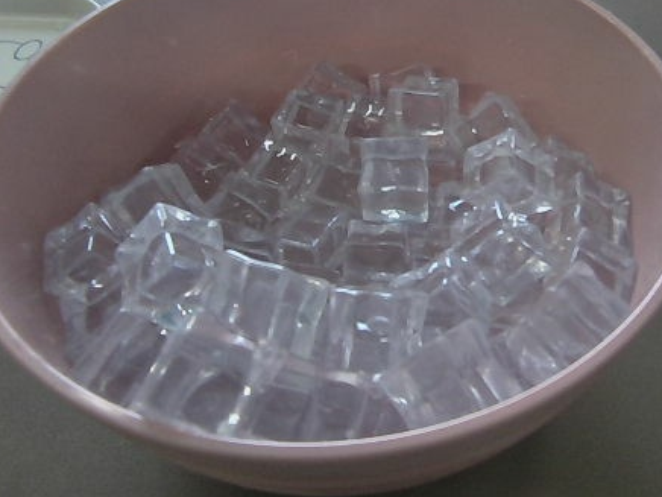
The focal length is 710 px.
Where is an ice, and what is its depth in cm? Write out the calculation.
Position in the image: (395, 187)
Opposite edges: (360, 179), (427, 179)
Size in the image = 427 - 360 = 67 px
True size ≈ 2.3 cm
Depth = focal length * true size / size in the image = 710 * 2.3 / 67 = 24.4 cm
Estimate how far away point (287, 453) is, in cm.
13.4
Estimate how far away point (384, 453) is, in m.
0.14
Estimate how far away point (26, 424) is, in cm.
23.5
